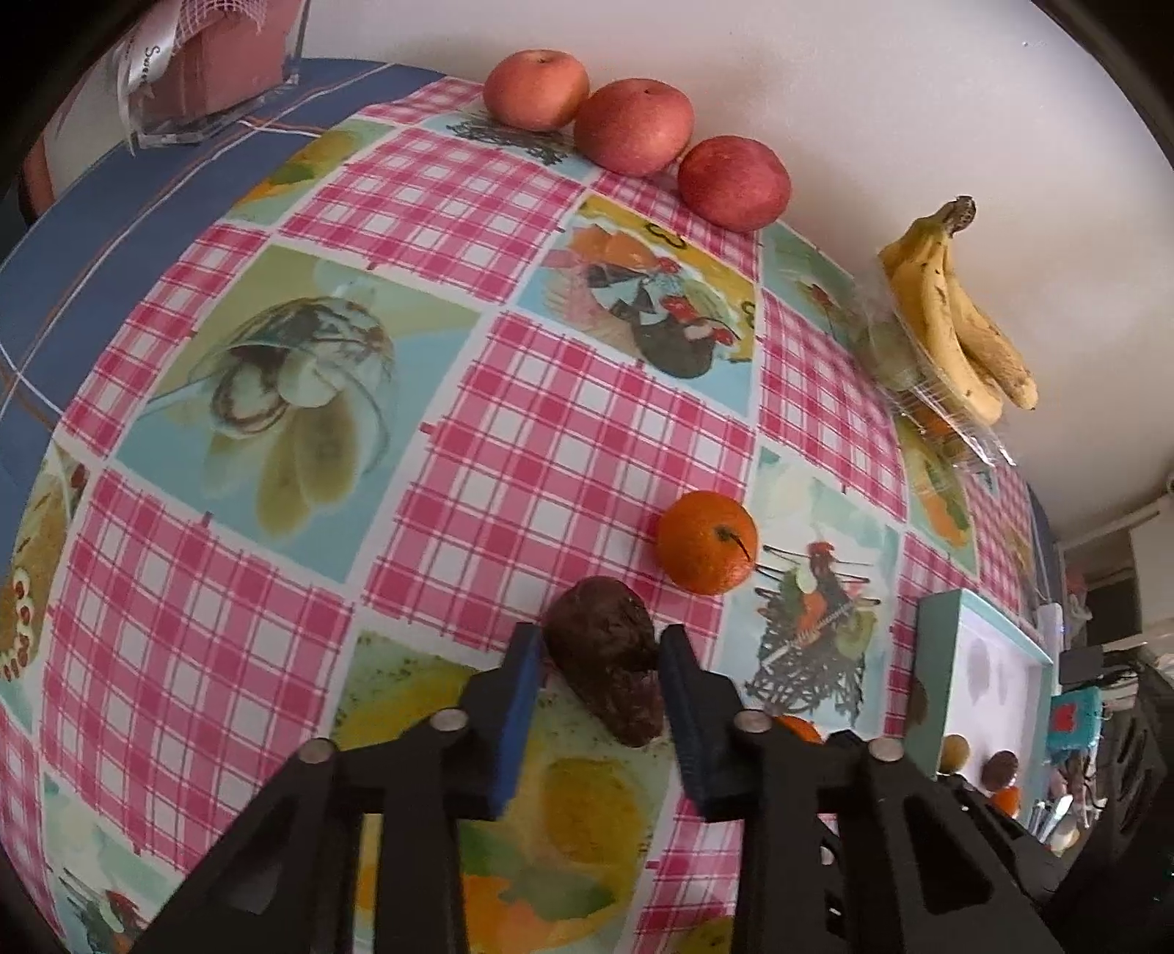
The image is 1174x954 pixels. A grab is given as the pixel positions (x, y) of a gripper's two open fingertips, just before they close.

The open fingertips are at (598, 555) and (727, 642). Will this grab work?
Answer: No

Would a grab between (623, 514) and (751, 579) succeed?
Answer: Yes

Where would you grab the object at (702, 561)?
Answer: [[666, 473], [721, 622]]

